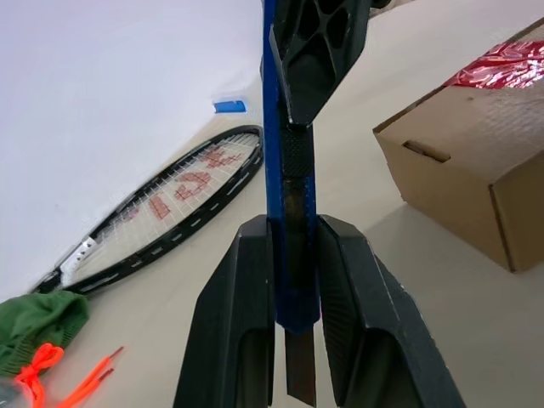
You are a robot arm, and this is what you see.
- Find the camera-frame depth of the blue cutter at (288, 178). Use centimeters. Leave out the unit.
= 9.0
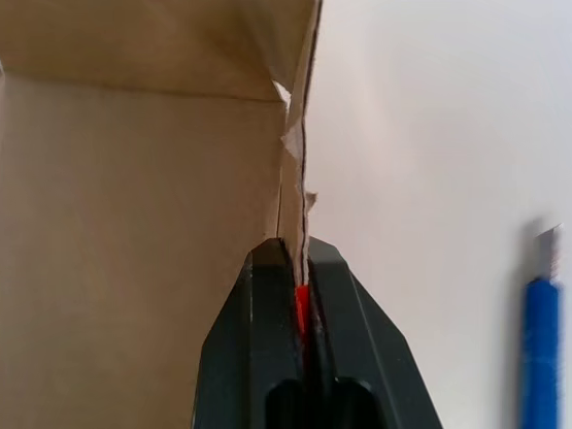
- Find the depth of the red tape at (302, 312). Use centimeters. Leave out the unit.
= 6.9
